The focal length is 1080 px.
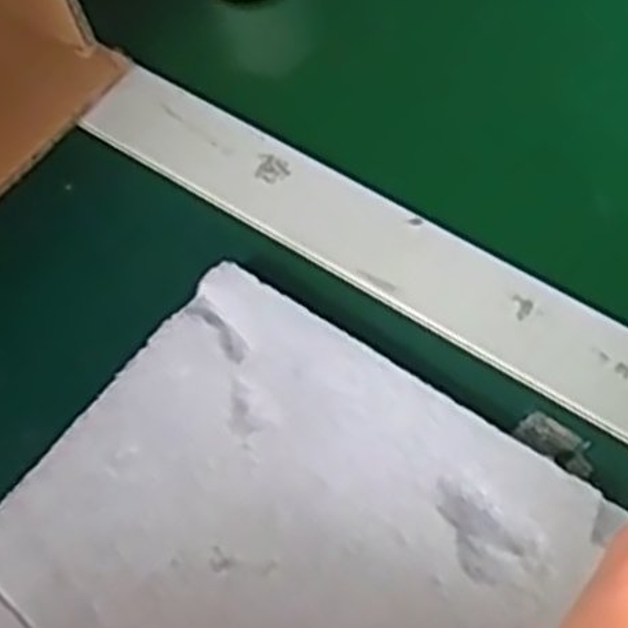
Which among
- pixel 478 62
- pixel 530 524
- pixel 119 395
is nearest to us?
pixel 530 524

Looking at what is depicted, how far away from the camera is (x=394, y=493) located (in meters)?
0.377

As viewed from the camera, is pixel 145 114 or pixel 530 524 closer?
pixel 530 524

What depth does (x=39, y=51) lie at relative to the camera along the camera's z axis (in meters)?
0.506

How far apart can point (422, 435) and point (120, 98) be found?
0.216 metres

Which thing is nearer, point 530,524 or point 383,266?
point 530,524

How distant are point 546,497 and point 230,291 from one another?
0.464ft

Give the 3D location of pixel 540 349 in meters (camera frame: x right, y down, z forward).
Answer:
(0.086, 0.013, 0.407)

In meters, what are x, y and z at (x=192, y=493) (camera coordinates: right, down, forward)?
(-0.041, 0.061, 0.385)

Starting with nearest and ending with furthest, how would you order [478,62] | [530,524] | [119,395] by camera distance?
1. [530,524]
2. [119,395]
3. [478,62]

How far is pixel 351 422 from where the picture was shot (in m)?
0.390

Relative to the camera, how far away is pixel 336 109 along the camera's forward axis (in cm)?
70.7

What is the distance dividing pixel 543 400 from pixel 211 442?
0.397ft

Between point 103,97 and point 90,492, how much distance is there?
18.9 centimetres

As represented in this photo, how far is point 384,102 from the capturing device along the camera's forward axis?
0.718 metres

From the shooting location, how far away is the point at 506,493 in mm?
371

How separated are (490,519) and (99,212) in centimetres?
20.5

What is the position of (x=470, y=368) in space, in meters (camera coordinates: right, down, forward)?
(0.058, 0.020, 0.405)

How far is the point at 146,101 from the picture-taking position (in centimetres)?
48.9

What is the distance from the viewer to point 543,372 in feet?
1.329

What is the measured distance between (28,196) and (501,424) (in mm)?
225

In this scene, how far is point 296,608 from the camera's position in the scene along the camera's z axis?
1.189 feet

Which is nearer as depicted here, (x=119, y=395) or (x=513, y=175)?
(x=119, y=395)
